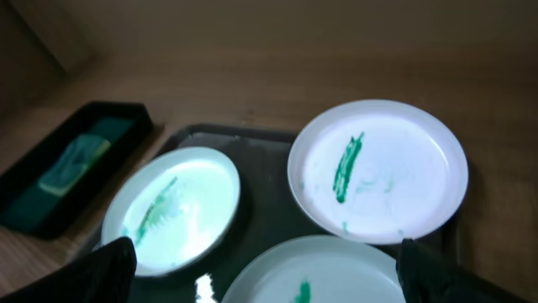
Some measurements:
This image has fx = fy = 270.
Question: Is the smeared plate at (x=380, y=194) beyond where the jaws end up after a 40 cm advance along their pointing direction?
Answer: nope

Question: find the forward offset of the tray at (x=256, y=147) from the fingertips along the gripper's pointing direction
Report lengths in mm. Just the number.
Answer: 298

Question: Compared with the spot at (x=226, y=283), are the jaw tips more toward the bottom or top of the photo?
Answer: top

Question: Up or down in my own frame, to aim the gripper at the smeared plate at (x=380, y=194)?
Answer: down

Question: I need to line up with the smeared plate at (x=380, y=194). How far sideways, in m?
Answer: 0.124 right

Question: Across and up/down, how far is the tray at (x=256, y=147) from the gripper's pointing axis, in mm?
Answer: 17 left, then 93 down

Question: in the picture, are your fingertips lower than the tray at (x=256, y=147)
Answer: yep

